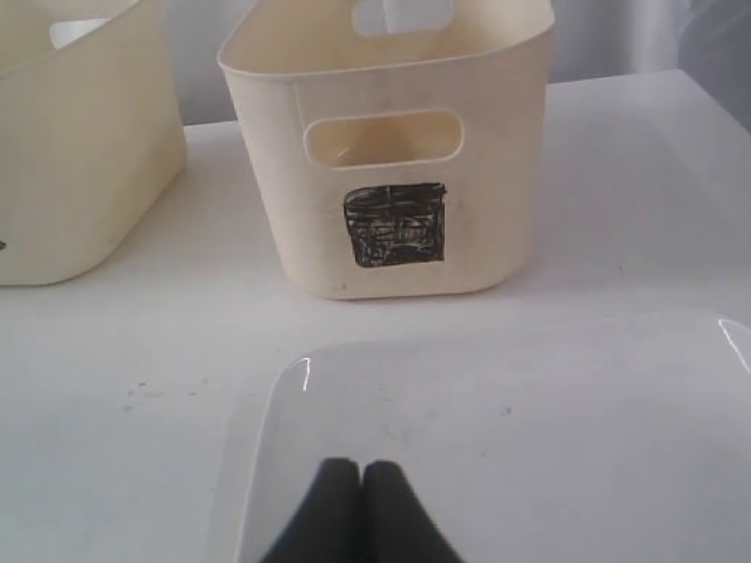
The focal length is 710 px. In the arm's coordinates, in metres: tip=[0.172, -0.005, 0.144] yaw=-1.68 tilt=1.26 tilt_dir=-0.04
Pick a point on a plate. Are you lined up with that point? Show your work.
Plate: pixel (548, 462)
Spot straight below the gripper: below the image
Error right in the image ≈ 0.062 m
Error up in the image ≈ 0.141 m
Image right, in the arm's axes = (cos(yaw), sin(yaw)) = (cos(-1.68), sin(-1.68)) = (-0.109, -0.994)
Image up, in the arm's axes = (-sin(yaw), cos(yaw)) = (0.994, -0.109)
Move = error right · image right + error up · image up = 0.062 · (-0.109, -0.994) + 0.141 · (0.994, -0.109) = (0.133, -0.077) m
Target = tip + move = (0.172, -0.005) + (0.133, -0.077) = (0.305, -0.082) m
Distance to move = √(0.133² + (-0.077)²) = 0.154 m
Lined up (within 0.02 m)? 0.154 ≥ 0.02, so no
